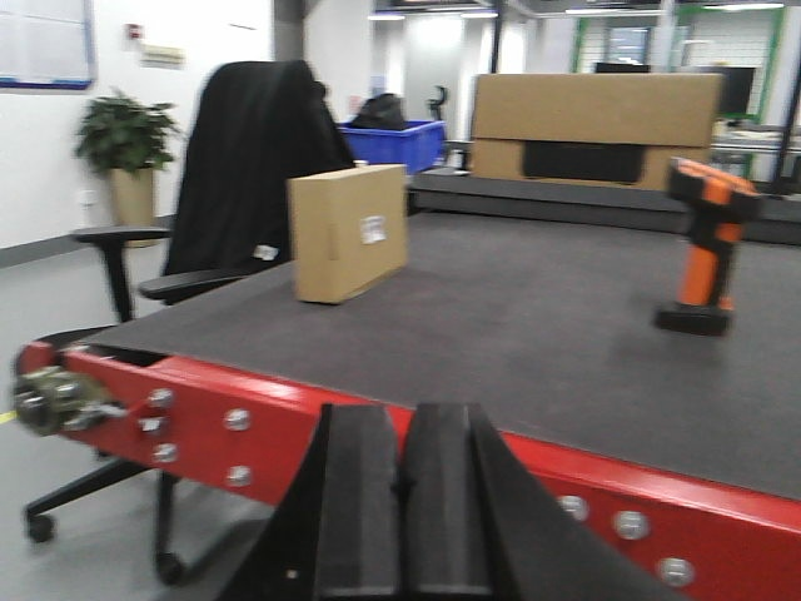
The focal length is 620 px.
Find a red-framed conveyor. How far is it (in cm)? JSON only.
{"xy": [391, 357], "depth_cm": 60.5}
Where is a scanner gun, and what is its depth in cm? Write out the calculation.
Location: (704, 246)
Endpoints: (698, 335), (716, 169)
Span in the image = √((716 - 698)² + (335 - 169)²) = 167 px
Actual span ≈ 17.7 cm
Distance = focal length · actual span / span in the image = 620 · 17.7 / 167 = 65.7 cm
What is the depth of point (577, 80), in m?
1.341
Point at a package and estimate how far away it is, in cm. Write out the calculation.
Location: (348, 233)
Endpoints: (347, 169), (347, 298)
Span in the image = 298 - 169 = 129 px
Actual span ≈ 16.1 cm
Distance = focal length · actual span / span in the image = 620 · 16.1 / 129 = 77.4 cm
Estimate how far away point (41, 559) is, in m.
1.414
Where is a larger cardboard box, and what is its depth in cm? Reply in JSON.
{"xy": [595, 125], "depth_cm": 132.5}
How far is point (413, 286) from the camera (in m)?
0.839
